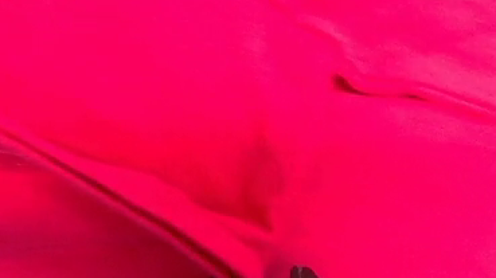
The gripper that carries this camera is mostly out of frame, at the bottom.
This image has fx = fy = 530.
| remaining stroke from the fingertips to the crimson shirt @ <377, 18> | 7cm |
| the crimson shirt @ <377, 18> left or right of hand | Right |
